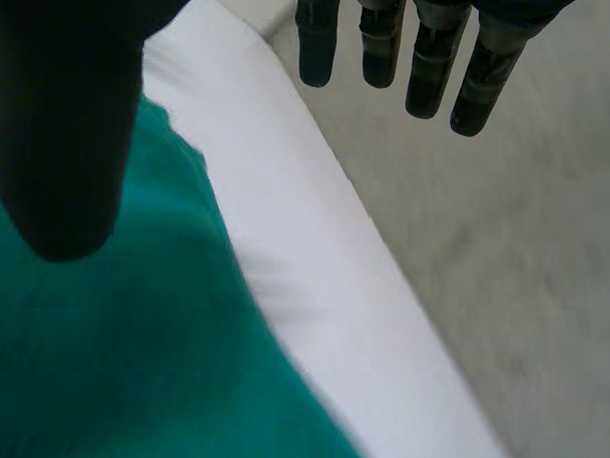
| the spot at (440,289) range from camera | 23.4 in |
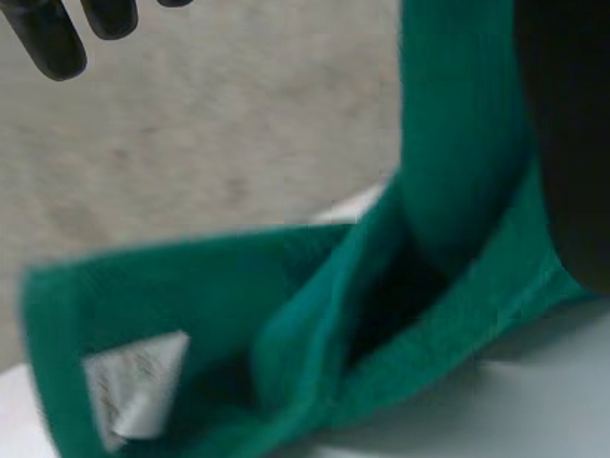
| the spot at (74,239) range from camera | 22.3 in |
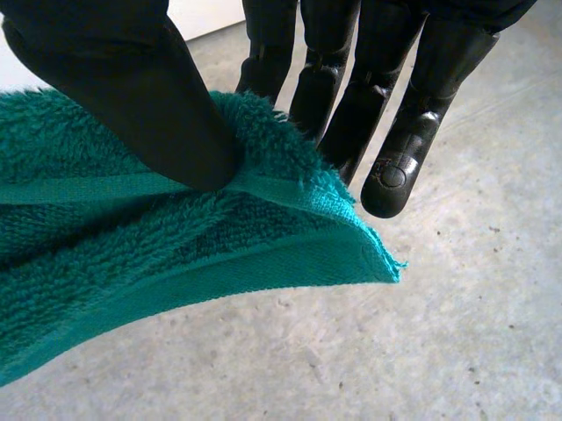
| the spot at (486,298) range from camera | 29.0 in |
